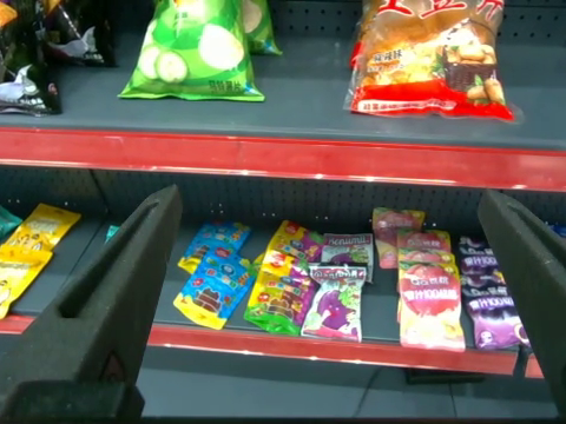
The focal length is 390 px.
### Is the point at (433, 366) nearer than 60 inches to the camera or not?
Yes.

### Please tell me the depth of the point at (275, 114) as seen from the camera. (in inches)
16.8 inches.

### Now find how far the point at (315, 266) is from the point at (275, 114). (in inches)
15.4 inches.

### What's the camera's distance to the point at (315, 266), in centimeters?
74.7 centimeters.

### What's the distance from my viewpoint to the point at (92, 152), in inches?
16.8 inches.

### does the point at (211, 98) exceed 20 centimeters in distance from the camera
Yes.

